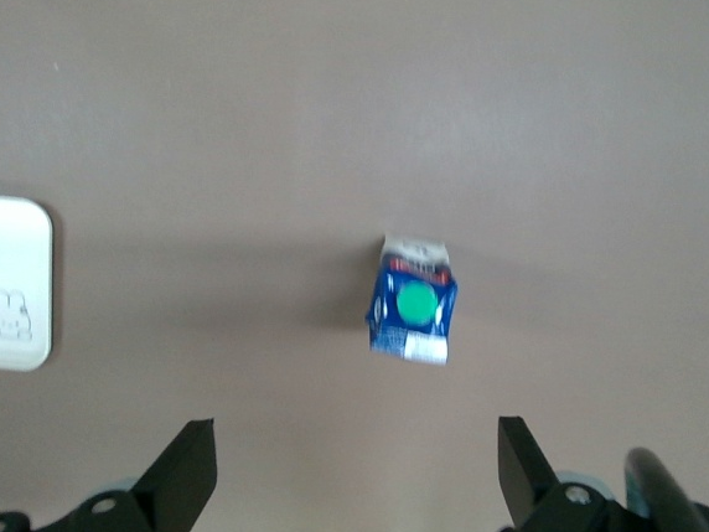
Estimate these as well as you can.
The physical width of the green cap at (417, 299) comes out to 1.4 inches.
